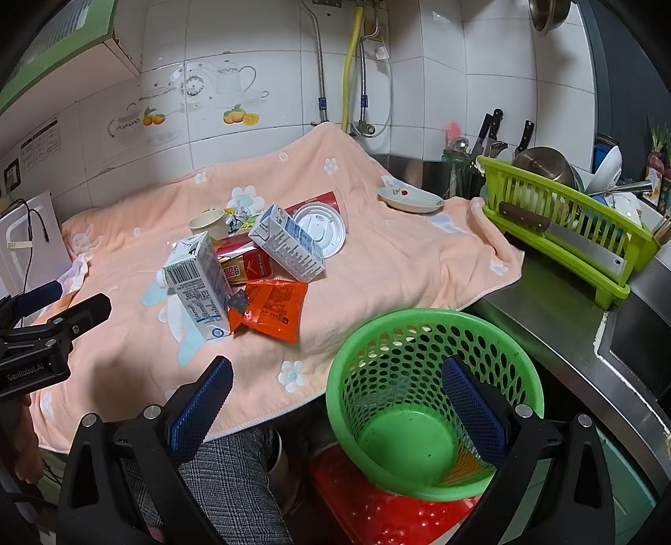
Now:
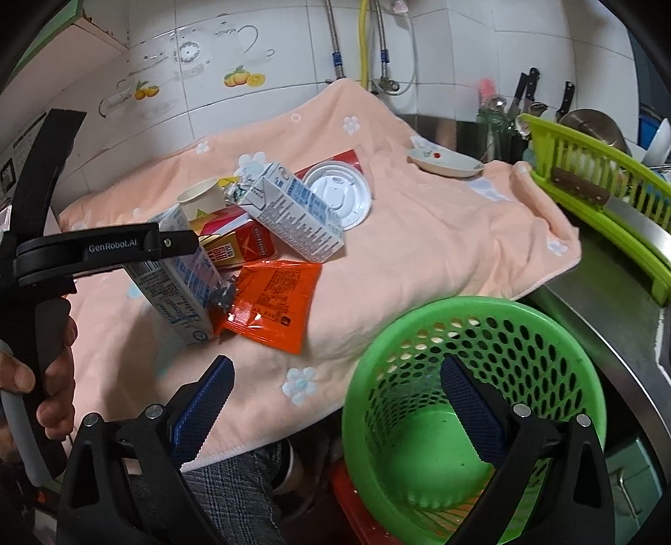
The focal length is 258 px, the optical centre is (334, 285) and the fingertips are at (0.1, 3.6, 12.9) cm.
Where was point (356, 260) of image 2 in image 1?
[333, 281]
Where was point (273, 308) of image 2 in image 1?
[276, 311]
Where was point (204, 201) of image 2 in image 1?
[213, 229]
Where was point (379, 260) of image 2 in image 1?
[350, 281]
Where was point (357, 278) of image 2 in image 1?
[334, 294]
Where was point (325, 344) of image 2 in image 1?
[311, 341]
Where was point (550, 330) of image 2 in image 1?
[489, 332]
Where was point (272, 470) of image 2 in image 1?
[267, 452]
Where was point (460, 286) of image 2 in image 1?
[413, 301]
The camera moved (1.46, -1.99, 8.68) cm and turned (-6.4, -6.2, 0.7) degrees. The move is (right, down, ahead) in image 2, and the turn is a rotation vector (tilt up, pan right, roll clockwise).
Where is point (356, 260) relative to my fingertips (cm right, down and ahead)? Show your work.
Match in image 1: (333, 281)
Lens distortion: small
Corrected for the turn = (333, 281) rotated by (6.4, 6.2, -0.7) degrees = (361, 252)
Parallax in y = 252 − 260 = -8 px, too small to triangulate
Depth ≈ 27.4 cm
Right of the camera = (x − centre x) × depth / focal length = (356 − 334) × 27.4 / 258 = 2.3 cm
Down from the camera = (y − centre y) × depth / focal length = (260 − 285) × 27.4 / 258 = -2.7 cm
From the fingertips = (right, down, depth) − fingertips = (2.3, -2.7, 27.4) − (0.1, 3.6, 12.9) = (2.2, -6.3, 14.5) cm
Between the fingers? no
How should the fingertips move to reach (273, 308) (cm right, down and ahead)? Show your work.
Match in image 1: (276, 311)
Lens distortion: small
Corrected for the turn = (276, 311) rotated by (6.4, 6.2, -0.7) degrees = (305, 282)
Parallax in x = 305 − 273 = 32 px
Pixels from centre = 305 − 334 = -29 px
Depth = (focal length × move right − pixels from centre × move ahead) / parallax = (258 × 1.46 − (-29) × 8.68) / 32 = (376.68 − (-251.72)) / 32 = 628.4 / 32 = 19.6 cm
Right of the camera = (x − centre x) × depth / focal length = (273 − 334) × 19.6 / 258 = -4.6 cm
Down from the camera = (y − centre y) × depth / focal length = (308 − 285) × 19.6 / 258 = 1.7 cm
From the fingertips = (right, down, depth) − fingertips = (-4.6, 1.7, 19.6) − (0.1, 3.6, 12.9) = (-4.7, -1.9, 6.7) cm
Between the fingers? no
